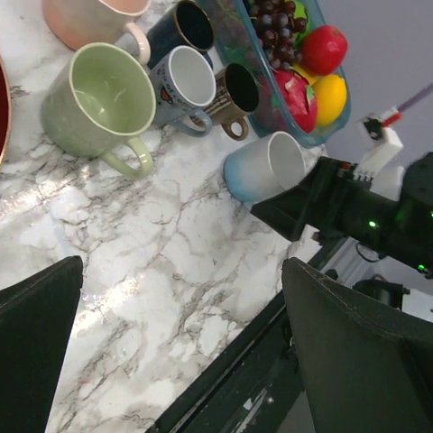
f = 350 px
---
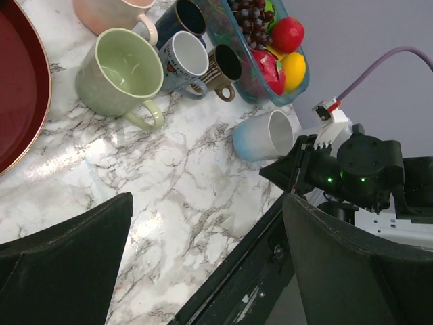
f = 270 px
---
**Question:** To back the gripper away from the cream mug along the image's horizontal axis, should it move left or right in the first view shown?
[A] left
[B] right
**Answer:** [B]

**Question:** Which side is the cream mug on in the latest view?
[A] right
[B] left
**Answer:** [B]

